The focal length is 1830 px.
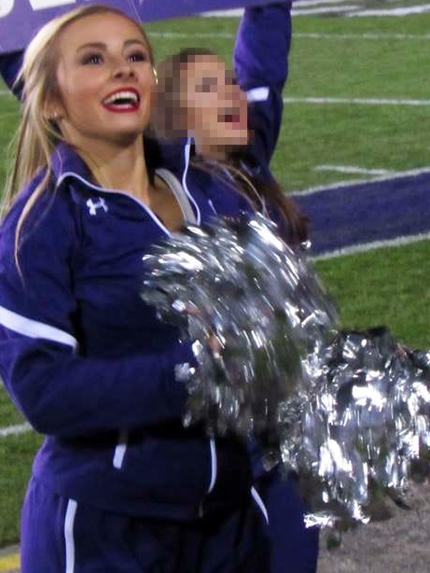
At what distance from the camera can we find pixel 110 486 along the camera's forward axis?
8.49ft

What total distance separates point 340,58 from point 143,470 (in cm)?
1390

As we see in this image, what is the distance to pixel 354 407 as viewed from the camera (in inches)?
102

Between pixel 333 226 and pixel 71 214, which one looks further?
pixel 333 226

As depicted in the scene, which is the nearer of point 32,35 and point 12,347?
point 12,347

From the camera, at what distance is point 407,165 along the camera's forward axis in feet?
35.5

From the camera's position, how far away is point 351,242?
28.9 ft

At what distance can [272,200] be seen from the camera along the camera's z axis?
124 inches

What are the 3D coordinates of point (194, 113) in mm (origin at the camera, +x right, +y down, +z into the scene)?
(-36, -300, 3162)

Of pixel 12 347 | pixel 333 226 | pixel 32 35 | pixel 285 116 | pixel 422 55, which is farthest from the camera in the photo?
pixel 422 55

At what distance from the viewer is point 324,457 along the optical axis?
2570 mm

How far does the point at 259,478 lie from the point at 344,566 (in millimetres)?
1802

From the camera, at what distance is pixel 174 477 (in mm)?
2589

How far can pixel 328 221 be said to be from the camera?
936 cm

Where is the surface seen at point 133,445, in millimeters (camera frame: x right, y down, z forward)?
(-114, 224, 2573)

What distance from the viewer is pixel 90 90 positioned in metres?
2.56

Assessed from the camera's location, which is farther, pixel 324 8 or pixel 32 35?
pixel 324 8

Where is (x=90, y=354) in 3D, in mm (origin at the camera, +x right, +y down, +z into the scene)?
(-177, 96, 2587)

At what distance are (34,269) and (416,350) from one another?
0.58 meters

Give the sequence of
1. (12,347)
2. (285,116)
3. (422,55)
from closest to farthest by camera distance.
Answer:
(12,347) → (285,116) → (422,55)

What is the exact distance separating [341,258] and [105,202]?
19.4 ft

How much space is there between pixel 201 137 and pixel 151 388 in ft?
2.73

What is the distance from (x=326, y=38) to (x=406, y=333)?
11209 mm
